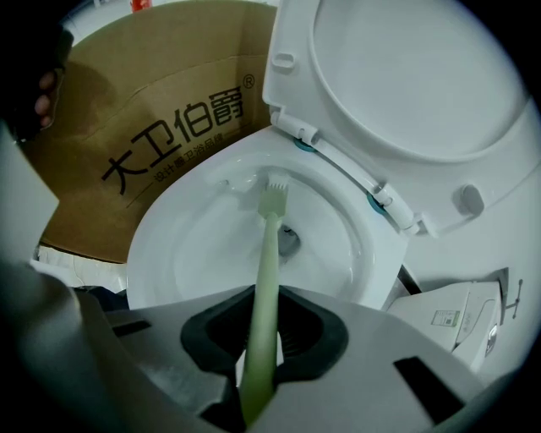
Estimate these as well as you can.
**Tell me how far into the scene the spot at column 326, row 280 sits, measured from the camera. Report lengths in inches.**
Around 8.8 inches.

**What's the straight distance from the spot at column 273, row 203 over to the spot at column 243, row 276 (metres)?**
0.186 metres

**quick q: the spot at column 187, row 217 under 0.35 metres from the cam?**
yes

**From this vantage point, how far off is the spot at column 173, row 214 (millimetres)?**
174 millimetres or so.

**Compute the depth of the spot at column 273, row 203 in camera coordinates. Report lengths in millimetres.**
It's about 210 millimetres away.

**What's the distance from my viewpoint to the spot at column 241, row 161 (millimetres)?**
Close to 203 millimetres.

